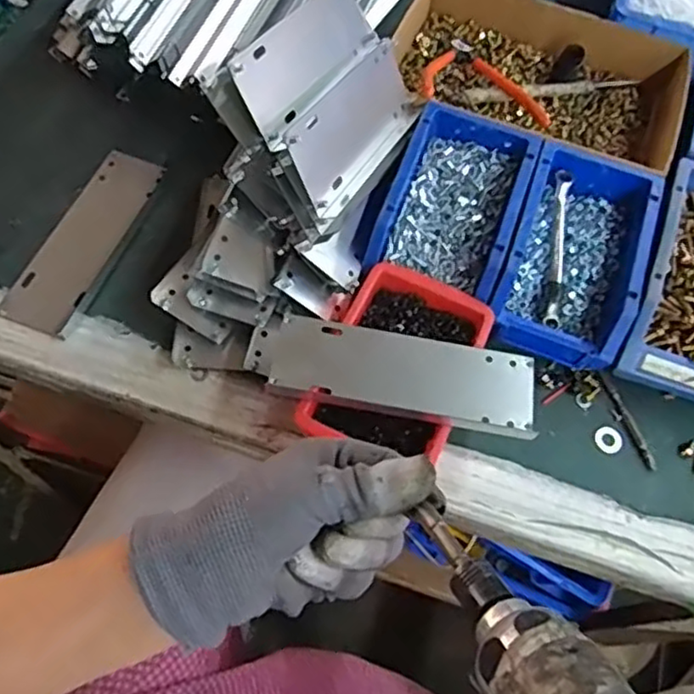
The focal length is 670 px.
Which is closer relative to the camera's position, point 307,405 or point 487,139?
point 307,405

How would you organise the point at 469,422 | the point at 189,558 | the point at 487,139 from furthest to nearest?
the point at 487,139
the point at 469,422
the point at 189,558

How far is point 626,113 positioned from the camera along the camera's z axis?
25.22 inches

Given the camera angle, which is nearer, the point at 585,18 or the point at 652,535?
the point at 652,535

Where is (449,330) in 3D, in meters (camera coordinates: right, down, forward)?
(0.077, -0.013, 0.500)

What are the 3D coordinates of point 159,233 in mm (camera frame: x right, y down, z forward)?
(-157, -96, 557)

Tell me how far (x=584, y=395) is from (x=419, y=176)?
0.223m

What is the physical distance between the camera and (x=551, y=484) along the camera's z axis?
1.619ft

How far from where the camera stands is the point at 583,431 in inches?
20.25

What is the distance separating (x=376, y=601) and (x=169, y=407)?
29.43 inches

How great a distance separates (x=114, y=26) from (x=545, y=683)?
1.791 feet

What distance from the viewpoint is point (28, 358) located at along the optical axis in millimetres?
503

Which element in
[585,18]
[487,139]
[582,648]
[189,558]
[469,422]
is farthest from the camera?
[585,18]

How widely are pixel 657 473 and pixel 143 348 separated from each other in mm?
401

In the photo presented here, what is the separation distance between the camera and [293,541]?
1.014ft

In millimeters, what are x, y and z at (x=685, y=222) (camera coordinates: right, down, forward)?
(270, -100, 525)

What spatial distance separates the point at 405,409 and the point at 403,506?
0.465ft

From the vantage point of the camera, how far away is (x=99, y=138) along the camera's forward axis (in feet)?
1.956

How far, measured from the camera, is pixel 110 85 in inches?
23.50

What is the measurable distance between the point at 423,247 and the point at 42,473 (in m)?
0.646

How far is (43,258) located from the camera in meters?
0.541

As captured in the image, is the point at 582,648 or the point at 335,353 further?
the point at 335,353

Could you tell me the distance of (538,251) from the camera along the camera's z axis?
537mm
